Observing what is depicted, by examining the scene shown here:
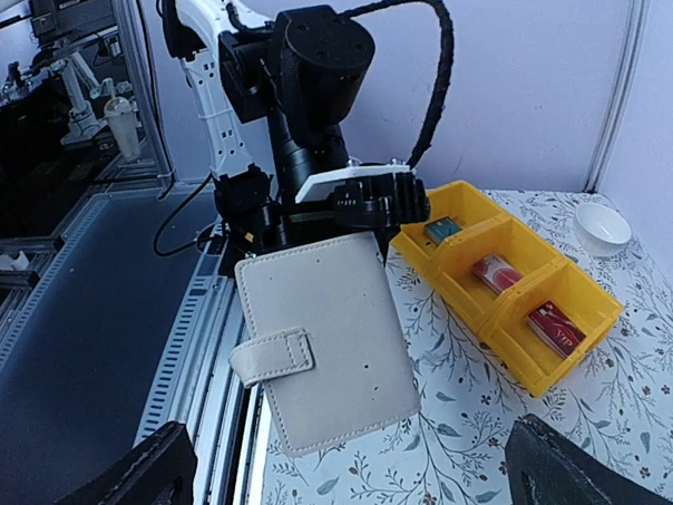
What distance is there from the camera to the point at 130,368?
479mm

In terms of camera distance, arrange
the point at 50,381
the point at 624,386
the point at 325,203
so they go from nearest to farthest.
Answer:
1. the point at 325,203
2. the point at 624,386
3. the point at 50,381

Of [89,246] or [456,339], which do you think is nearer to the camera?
[456,339]

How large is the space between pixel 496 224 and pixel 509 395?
258 millimetres

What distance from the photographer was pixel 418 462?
376mm

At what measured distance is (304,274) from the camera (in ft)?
0.65

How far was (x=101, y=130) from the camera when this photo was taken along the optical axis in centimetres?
114.6

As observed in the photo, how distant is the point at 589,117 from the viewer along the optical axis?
0.68m

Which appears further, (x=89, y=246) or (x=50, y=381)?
(x=89, y=246)

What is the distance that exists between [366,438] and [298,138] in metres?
0.34

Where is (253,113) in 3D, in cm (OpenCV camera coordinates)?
(-6.8, -11.3, 29.0)

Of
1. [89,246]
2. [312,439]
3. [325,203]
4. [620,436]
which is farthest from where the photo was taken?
[89,246]

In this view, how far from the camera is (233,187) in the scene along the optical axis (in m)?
0.56

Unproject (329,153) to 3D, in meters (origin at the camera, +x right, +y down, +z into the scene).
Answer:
(-0.005, -0.070, 0.261)

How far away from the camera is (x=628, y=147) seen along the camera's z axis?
0.63 metres

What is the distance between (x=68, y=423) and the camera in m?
0.41

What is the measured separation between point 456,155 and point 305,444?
737 mm

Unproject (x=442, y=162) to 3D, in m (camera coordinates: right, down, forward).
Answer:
(0.233, -0.198, 0.796)

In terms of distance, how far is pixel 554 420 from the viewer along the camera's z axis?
38.8cm

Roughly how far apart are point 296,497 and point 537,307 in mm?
413

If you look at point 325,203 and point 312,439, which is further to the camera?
point 325,203

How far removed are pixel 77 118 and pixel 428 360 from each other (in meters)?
1.35

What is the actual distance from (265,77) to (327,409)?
23.7 cm
